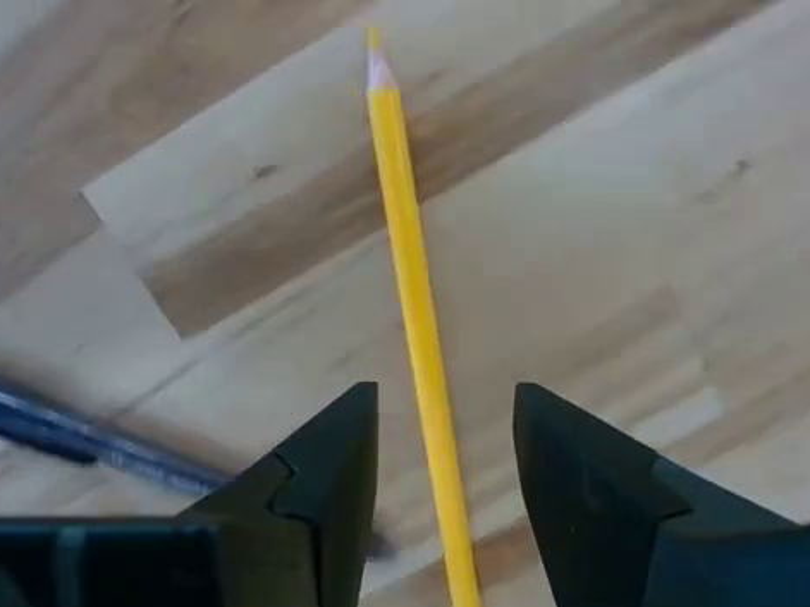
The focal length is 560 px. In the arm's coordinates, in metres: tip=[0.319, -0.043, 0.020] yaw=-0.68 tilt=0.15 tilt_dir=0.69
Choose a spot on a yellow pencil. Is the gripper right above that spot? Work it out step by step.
Yellow pencil: at (384, 95)
Going straight down, the gripper lands at: (441, 365)
Gap right in the picture ≈ -0.013 m
Gap up in the picture ≈ 0.064 m
Picture right, in the arm's axes = (cos(yaw), sin(yaw)) = (cos(-0.68), sin(-0.68)) = (0.778, -0.629)
Picture up, in the arm's axes = (-sin(yaw), cos(yaw)) = (0.629, 0.778)
Move = gap right × picture right + gap up × picture up = -0.013 × (0.778, -0.629) + 0.064 × (0.629, 0.778) = (0.030, 0.058) m
Goal = tip + move = (0.319, -0.043) + (0.030, 0.058) = (0.349, 0.015) m
Distance to move = √(0.030² + 0.058²) = 0.065 m
Lined up (within 0.02 m)? 0.065 ≥ 0.02, so no
